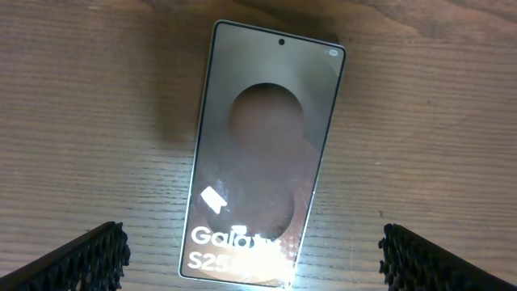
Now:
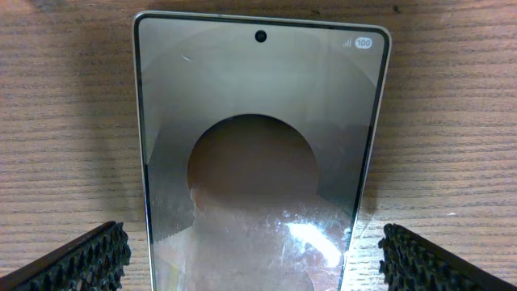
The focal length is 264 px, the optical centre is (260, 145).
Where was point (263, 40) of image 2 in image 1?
[282, 44]
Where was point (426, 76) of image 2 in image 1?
[365, 77]
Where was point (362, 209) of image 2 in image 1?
[327, 155]
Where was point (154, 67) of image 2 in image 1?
[221, 50]
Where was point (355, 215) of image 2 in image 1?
[322, 154]
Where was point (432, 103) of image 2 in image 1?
[368, 93]
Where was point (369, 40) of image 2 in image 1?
[336, 51]
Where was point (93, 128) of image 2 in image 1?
[170, 83]
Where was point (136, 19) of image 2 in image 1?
[216, 23]
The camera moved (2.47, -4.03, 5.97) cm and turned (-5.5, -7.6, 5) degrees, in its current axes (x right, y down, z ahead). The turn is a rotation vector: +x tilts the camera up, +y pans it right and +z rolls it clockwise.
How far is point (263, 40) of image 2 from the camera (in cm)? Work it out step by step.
In image 1: (282, 44)
Lens distortion: small
With the camera's turn undone = (282, 44) rotated by (5.5, 7.6, -5) degrees = (309, 8)
Disparity in x = 309 - 263 = 46 px
Pixels from centre = 309 - 260 = 49 px
Depth = (focal length * move right - pixels from centre * move ahead) / disparity = (264 * 2.47 - 49 * 5.97) / 46 = (652.08 - 292.53) / 46 = 359.55 / 46 = 7.8 cm
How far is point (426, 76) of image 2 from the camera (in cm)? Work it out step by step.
In image 1: (365, 77)
Lens distortion: small
With the camera's turn undone = (365, 77) rotated by (5.5, 7.6, -5) degrees = (404, 32)
Disparity in y = 32 - 76 = -44 px
Pixels from centre = 32 - 145 = -113 px
Depth = (focal length * move down - pixels from centre * move ahead) / disparity = (264 * (-4.03) - (-113) * 5.97) / (-44) = (-1063.92 - (-674.61)) / (-44) = -389.31 / (-44) = 8.8 cm
